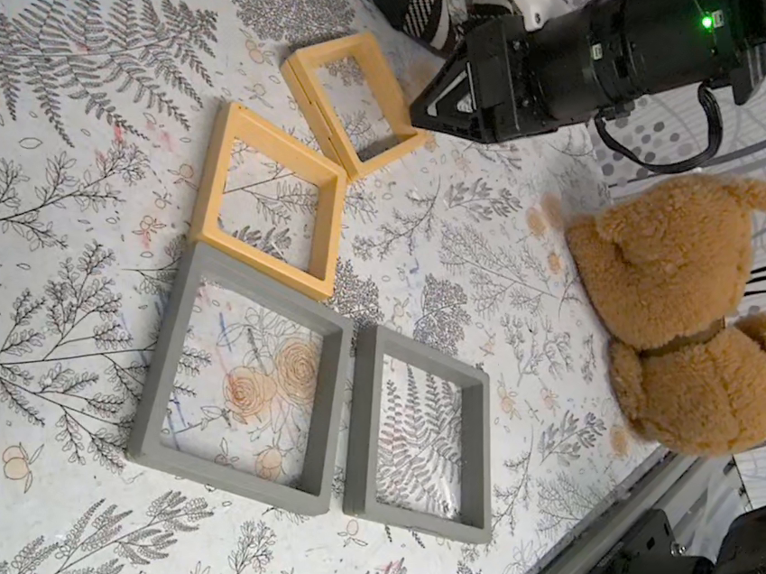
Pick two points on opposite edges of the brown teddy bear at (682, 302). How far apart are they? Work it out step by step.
Actual size: about 24.6 cm
Edges: (675, 177), (692, 453)
Apparent size = sqrt((692 - 675)^2 + (453 - 177)^2) = 277 px
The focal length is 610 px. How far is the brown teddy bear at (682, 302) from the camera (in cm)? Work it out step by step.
Depth = focal length * actual size / apparent size = 610 * 24.6 / 277 = 54.2 cm
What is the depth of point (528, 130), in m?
0.395
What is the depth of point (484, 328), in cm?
48.9
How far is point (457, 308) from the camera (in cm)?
47.5
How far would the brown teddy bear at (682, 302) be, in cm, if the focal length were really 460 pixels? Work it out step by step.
Depth = focal length * actual size / apparent size = 460 * 24.6 / 277 = 40.9 cm
